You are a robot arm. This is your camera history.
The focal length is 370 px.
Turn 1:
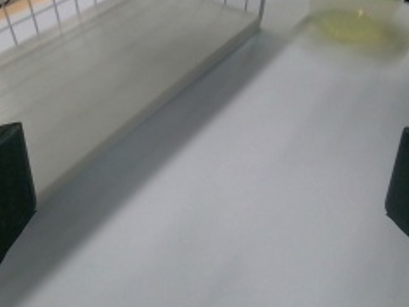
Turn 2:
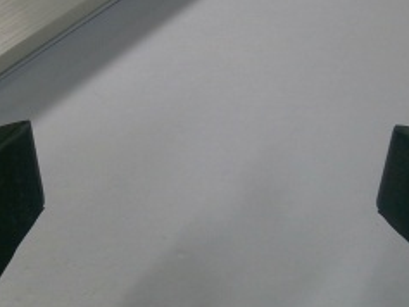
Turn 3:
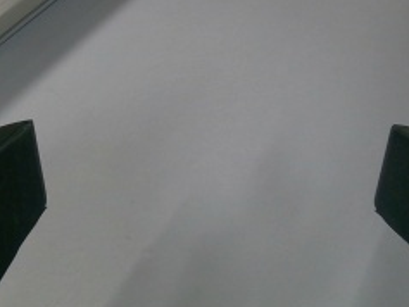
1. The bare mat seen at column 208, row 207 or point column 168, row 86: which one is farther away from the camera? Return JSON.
{"answer": "point column 168, row 86"}
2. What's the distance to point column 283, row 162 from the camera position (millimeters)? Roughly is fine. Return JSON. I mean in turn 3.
{"answer_mm": 161}
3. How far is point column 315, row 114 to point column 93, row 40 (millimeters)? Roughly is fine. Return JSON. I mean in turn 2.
{"answer_mm": 138}
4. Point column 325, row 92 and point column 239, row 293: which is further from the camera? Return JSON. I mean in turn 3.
{"answer": "point column 325, row 92"}
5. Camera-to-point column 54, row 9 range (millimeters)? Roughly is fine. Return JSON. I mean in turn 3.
{"answer_mm": 221}
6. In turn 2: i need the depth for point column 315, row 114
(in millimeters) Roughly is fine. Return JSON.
{"answer_mm": 194}
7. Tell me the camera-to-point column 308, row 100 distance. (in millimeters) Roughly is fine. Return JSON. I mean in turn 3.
{"answer_mm": 178}
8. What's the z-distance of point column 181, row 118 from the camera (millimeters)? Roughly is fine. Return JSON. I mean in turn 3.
{"answer_mm": 176}
